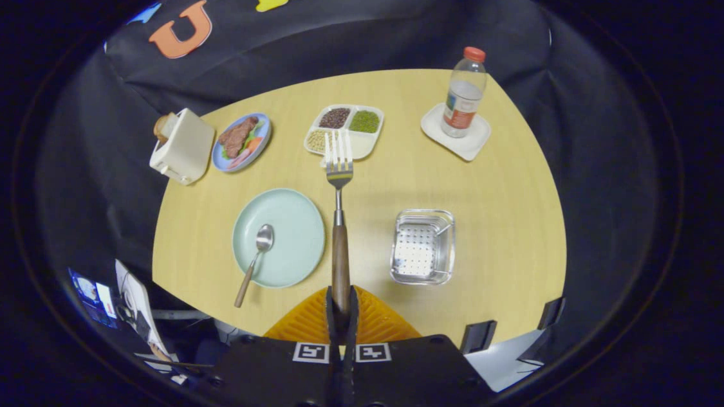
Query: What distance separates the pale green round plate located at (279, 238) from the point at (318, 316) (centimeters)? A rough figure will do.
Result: Straight line: 31 centimeters.
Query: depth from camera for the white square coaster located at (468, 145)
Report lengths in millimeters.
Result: The white square coaster located at (468, 145) sits about 378 millimeters away.
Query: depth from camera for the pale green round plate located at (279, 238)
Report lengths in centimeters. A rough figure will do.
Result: Estimated at 37 centimeters.
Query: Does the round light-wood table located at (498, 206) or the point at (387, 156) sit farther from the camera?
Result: The point at (387, 156).
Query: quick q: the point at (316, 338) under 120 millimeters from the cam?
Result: Yes
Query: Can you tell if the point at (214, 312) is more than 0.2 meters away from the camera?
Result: Yes
